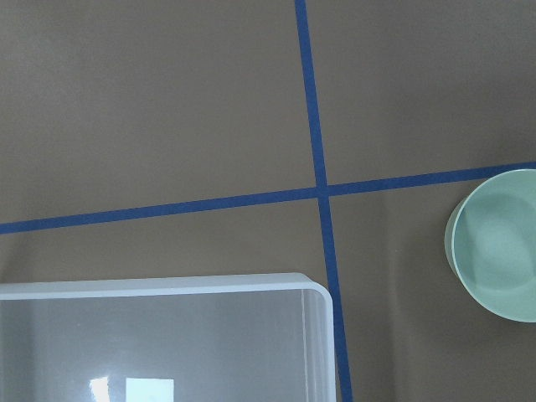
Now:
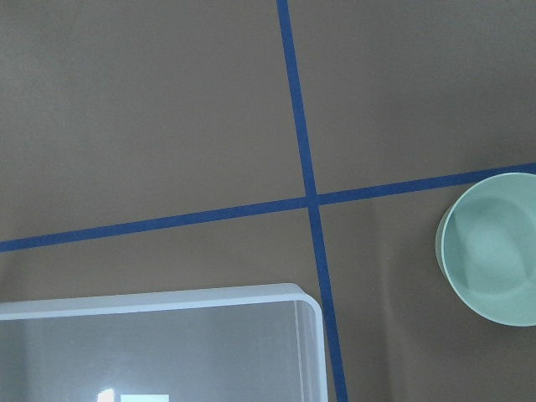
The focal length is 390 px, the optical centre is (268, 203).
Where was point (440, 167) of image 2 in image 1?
[452, 161]
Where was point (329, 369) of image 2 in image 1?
[334, 359]
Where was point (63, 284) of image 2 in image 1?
[71, 266]
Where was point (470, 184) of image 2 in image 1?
[482, 179]
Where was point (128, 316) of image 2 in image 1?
[136, 300]
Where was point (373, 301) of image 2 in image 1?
[380, 293]
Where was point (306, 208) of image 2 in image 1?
[315, 199]
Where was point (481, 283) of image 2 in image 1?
[489, 279]
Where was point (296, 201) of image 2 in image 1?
[306, 191]
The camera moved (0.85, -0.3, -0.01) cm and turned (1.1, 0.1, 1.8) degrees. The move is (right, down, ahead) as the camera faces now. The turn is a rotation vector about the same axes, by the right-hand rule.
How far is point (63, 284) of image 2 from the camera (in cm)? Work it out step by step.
Same point in image 1: (71, 266)
Lens distortion: small
With the camera's turn undone = (71, 266) rotated by (-1.1, -0.1, -1.8) degrees = (72, 280)
Disparity in x = 72 - 63 = 9 px, too small to triangulate
Depth by eye: about 36.4 cm
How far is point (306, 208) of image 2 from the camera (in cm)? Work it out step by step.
Same point in image 1: (315, 199)
Lens distortion: small
With the camera's turn undone = (315, 199) rotated by (-1.1, -0.1, -1.8) degrees = (314, 205)
Disparity in x = 314 - 306 = 8 px, too small to triangulate
Depth by eye: about 35.6 cm
